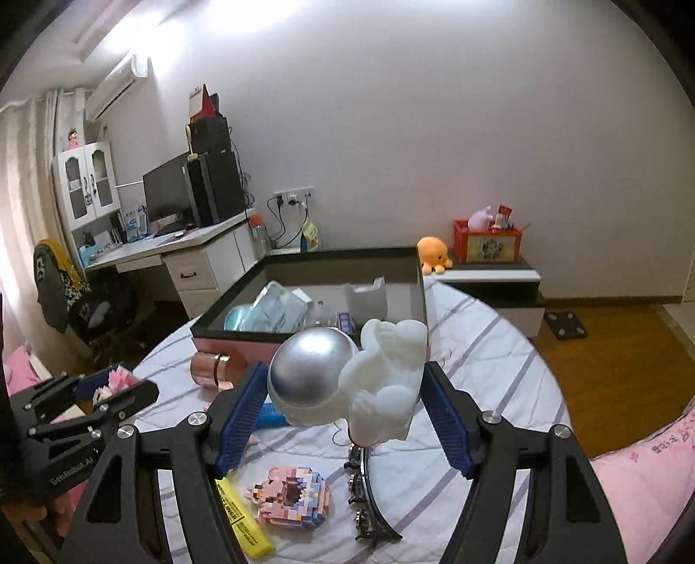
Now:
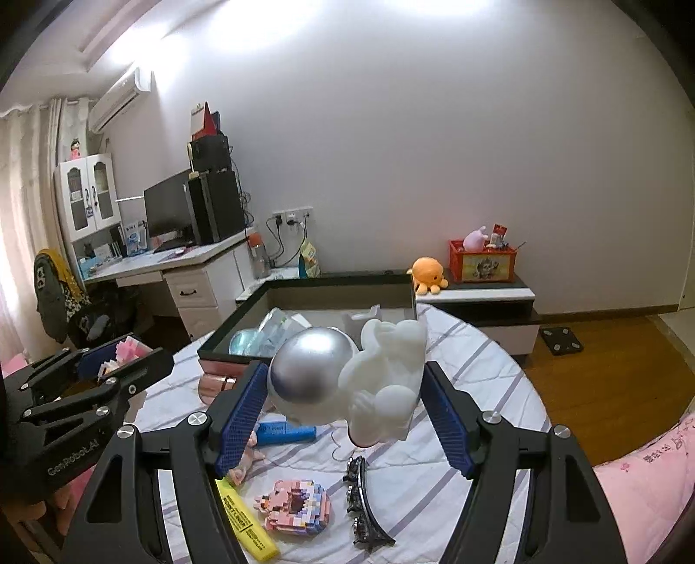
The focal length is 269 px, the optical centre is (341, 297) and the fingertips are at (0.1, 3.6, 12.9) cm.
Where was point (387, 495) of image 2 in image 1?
[393, 485]
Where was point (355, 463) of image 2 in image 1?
[357, 448]
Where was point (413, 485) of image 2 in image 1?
[421, 474]
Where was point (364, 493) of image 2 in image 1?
[368, 483]
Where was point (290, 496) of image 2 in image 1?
[285, 485]
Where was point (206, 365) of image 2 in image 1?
[200, 343]
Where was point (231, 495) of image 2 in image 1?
[222, 484]
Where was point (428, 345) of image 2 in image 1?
[436, 323]
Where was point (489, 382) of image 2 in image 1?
[501, 360]
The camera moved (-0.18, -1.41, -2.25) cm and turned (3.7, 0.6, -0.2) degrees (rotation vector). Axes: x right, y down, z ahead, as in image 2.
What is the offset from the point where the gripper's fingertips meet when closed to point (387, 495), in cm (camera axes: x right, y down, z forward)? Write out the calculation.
Same point in image 1: (393, 485)
Lens distortion: too large to triangulate
Depth by eye ≈ 17.6 cm
Right of the camera ≈ 3.8 cm
Down from the camera ≈ 16.5 cm
From the fingertips = (right, down, depth) - fingertips = (3.8, 16.5, 17.6) - (0.1, 3.6, 12.9) = (3.7, 12.9, 4.7) cm
If I closed now, would that point be between the fingertips? no
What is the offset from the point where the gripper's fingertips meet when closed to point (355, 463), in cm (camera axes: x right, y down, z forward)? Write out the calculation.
Same point in image 1: (357, 448)
Lens distortion: too large to triangulate
Depth by eye ≈ 20.4 cm
Right of the camera ≈ 1.2 cm
Down from the camera ≈ 14.6 cm
From the fingertips = (right, down, depth) - fingertips = (1.2, 14.6, 20.4) - (0.1, 3.6, 12.9) = (1.1, 11.0, 7.5) cm
If I closed now, would that point be between the fingertips? no
